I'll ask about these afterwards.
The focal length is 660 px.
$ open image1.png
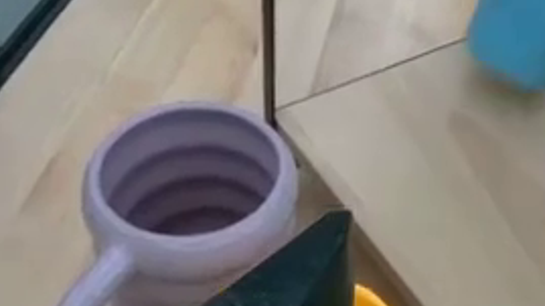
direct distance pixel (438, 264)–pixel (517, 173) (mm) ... 81
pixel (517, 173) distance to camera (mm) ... 358
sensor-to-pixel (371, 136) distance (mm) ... 380
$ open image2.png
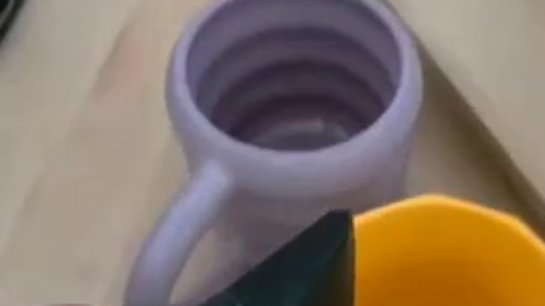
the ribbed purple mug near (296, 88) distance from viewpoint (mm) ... 267
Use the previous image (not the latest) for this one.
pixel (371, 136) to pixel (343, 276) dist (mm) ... 294
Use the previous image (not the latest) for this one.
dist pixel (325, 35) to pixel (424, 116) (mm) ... 151
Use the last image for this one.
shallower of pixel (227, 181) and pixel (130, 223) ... pixel (227, 181)
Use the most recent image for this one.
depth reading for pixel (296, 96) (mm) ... 270
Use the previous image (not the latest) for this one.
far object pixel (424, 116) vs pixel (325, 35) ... pixel (325, 35)
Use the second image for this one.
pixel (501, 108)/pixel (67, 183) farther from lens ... pixel (67, 183)
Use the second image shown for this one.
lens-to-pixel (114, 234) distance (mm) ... 311
